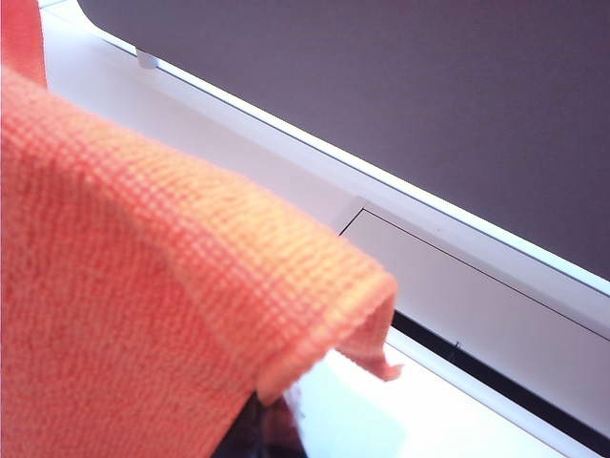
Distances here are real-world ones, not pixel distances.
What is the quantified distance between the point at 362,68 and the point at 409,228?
0.462ft

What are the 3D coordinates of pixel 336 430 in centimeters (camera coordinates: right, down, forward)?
(1.6, 12.3, 26.3)

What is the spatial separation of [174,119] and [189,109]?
2.3 centimetres

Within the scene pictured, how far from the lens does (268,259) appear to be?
8.4 cm

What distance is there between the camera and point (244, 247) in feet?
0.277

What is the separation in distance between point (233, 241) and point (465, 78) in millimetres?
277

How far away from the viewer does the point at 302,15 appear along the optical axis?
1.148 ft

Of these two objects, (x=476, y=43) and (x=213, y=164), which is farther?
(x=213, y=164)

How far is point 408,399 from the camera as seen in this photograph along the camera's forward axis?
28.2 centimetres

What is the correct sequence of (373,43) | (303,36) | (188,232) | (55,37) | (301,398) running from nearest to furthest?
(188,232) < (301,398) < (373,43) < (303,36) < (55,37)

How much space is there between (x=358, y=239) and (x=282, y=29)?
189 millimetres

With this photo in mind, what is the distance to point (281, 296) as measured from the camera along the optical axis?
0.265ft

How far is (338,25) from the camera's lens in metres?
0.337

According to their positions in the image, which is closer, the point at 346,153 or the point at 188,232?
the point at 188,232

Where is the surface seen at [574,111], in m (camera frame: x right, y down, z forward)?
(0.170, -0.075, 0.281)

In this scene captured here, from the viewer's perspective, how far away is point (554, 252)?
351mm

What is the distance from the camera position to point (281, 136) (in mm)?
451
